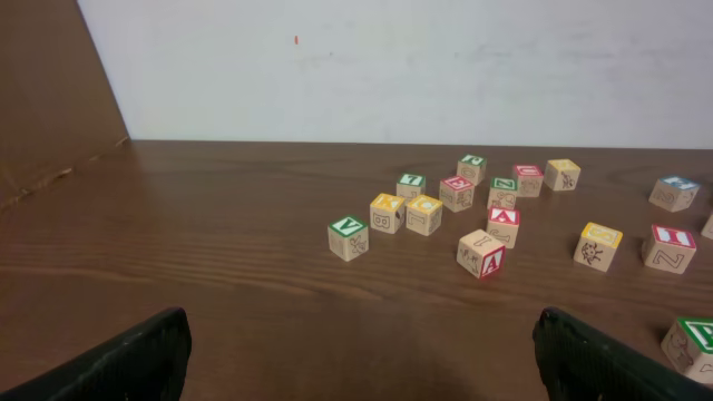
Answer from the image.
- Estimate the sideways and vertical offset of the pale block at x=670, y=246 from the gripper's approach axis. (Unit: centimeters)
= 28.1 to the right, then 10.7 down
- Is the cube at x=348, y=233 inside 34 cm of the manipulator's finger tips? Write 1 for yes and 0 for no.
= 1
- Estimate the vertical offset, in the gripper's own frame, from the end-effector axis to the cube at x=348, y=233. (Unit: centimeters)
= 11.1 down
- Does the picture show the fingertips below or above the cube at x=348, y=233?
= below
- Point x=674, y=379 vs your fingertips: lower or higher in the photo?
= lower
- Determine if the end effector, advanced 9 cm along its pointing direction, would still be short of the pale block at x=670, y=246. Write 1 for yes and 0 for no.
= 1
